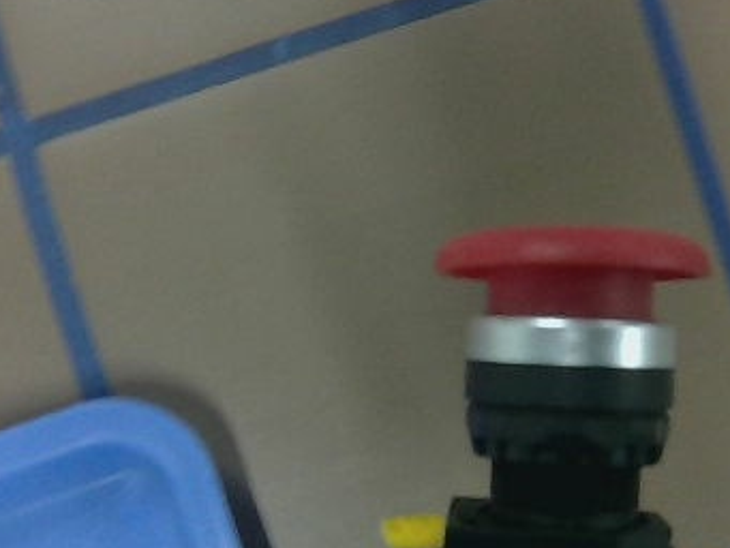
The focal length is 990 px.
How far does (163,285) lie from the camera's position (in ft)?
1.23

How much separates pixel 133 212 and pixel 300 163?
0.06 m

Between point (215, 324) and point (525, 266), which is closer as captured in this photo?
point (525, 266)

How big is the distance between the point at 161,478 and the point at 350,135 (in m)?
0.14

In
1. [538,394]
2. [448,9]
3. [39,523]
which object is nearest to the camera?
[538,394]

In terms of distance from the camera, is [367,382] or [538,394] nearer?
[538,394]

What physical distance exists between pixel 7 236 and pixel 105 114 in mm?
57

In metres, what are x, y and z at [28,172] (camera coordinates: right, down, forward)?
(-0.122, -0.036, 0.382)

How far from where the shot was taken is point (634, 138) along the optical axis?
381mm

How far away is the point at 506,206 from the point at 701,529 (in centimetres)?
14.4

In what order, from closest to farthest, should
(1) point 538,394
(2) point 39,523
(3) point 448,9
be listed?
(1) point 538,394 < (2) point 39,523 < (3) point 448,9

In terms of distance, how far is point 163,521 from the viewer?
0.36 m

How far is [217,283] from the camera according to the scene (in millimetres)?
376

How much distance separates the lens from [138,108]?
0.39 meters

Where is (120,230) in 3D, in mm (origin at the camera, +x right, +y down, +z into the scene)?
(-89, -15, 379)

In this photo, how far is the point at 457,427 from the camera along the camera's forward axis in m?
0.37

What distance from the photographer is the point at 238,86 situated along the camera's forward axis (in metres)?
0.39

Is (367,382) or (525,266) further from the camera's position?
(367,382)

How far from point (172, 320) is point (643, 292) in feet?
0.88

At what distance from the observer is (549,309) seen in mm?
128

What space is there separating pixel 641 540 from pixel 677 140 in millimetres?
283

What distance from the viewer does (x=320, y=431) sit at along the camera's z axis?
1.206 feet

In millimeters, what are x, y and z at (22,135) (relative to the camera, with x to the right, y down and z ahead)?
(-124, -50, 385)
